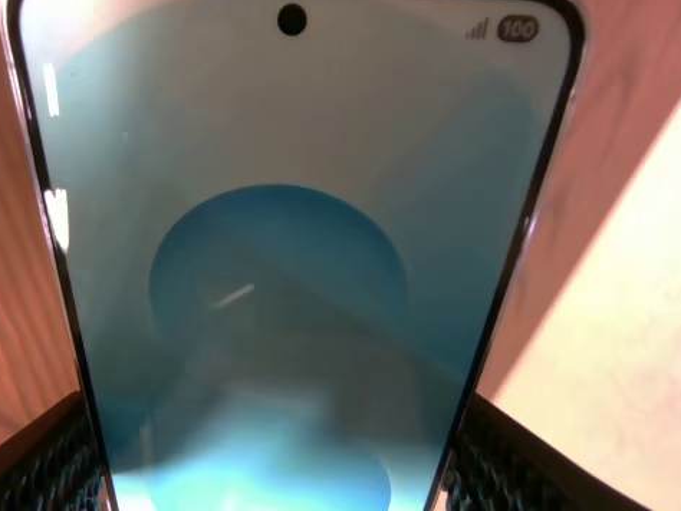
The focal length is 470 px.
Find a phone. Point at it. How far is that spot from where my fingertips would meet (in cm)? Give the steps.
Where the fingertips would meet: at (276, 418), depth ≈ 9.5 cm
Phone: at (292, 142), depth ≈ 6.2 cm
Ahead = object depth − fingertip depth = 6.2 − 9.5 = -3.3 cm
Right of the fingertips ≈ 0.2 cm
Down from the fingertips ≈ -4.9 cm
Straight-line distance = √(ahead² + right² + down²) = √((-3.3)² + 0.2² + (-4.9)²) = 5.9 cm
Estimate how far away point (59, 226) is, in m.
0.07
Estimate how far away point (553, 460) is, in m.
0.07
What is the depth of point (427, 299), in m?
0.07
